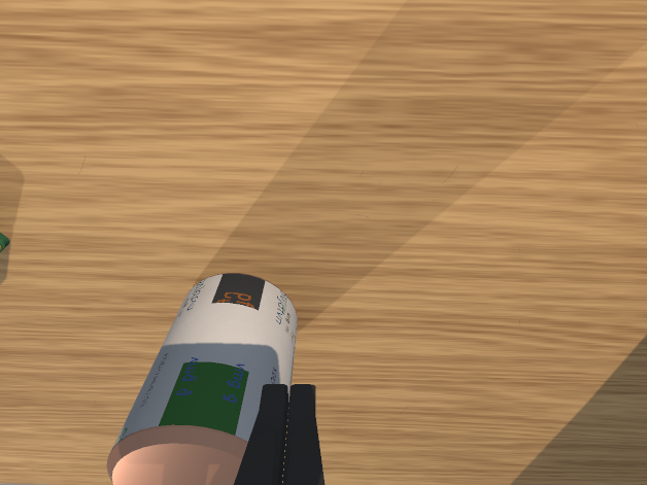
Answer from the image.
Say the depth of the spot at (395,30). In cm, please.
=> approx. 17.7 cm
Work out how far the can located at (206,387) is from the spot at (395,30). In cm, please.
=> approx. 17.5 cm
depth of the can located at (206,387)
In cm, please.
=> approx. 17.0 cm
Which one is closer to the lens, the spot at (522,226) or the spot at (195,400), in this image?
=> the spot at (195,400)
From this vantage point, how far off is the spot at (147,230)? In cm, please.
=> approx. 23.2 cm
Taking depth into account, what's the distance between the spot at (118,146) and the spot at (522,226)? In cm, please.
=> approx. 22.1 cm
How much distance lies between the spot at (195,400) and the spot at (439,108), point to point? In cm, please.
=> approx. 17.1 cm
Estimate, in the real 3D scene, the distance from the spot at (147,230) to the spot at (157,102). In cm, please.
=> approx. 7.4 cm
